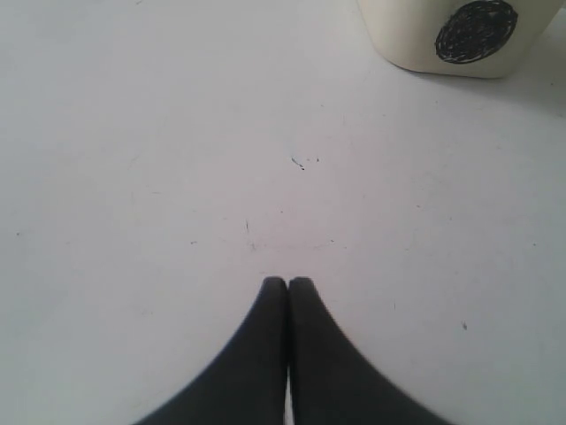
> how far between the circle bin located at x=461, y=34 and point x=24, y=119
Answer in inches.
15.6 in
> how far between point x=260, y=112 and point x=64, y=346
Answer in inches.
9.4 in
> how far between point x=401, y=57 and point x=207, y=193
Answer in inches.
10.4 in
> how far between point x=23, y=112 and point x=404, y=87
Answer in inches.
13.5 in
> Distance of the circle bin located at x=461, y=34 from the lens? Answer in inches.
16.9 in
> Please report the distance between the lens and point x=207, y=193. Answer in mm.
313 mm
